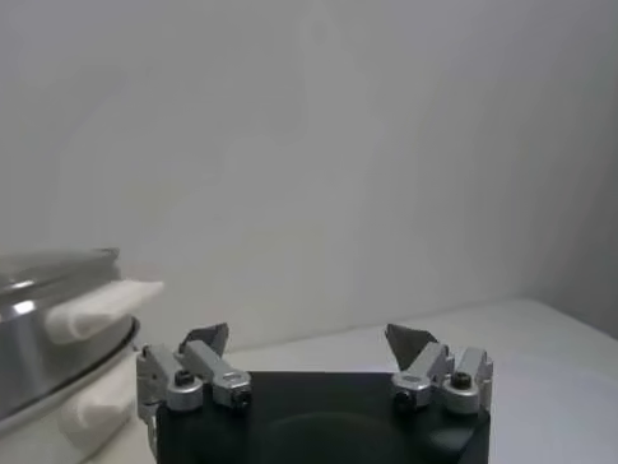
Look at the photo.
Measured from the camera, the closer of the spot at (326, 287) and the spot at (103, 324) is the spot at (103, 324).
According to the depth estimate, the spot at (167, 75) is 61.6 cm from the camera.
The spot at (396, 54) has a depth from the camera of 60.8 cm.
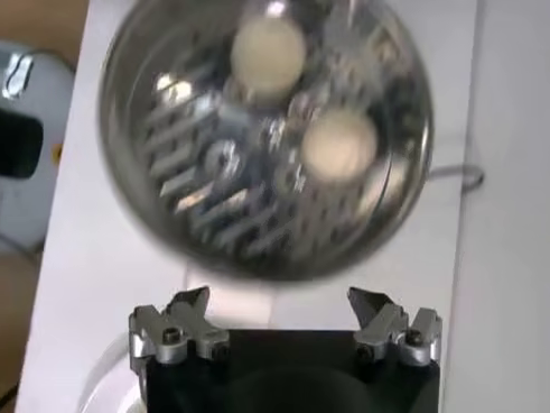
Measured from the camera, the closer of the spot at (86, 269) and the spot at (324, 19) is the spot at (324, 19).
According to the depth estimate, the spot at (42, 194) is 94.3 cm from the camera.
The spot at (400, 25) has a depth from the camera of 34.0 cm.
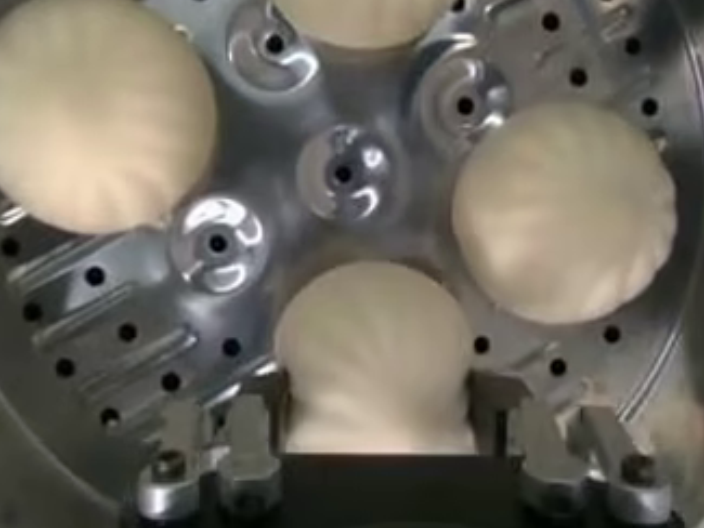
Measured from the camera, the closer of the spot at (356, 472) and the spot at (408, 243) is the spot at (356, 472).
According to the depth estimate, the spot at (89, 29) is 20.5 cm from the camera.
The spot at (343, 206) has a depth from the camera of 25.4 cm.
